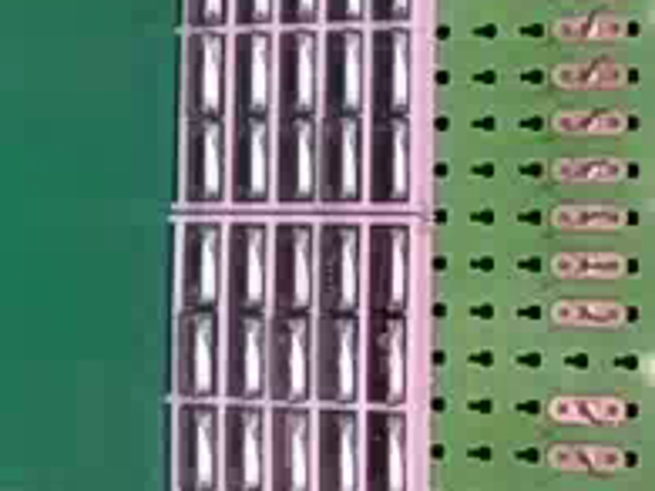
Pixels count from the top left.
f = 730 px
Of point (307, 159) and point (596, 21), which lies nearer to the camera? Point (307, 159)
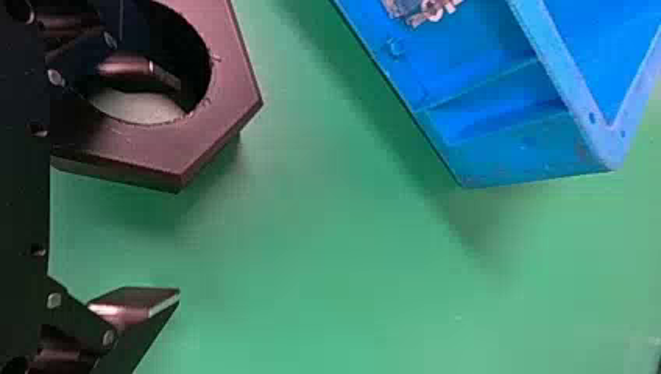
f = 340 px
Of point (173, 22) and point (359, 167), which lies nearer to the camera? Point (173, 22)
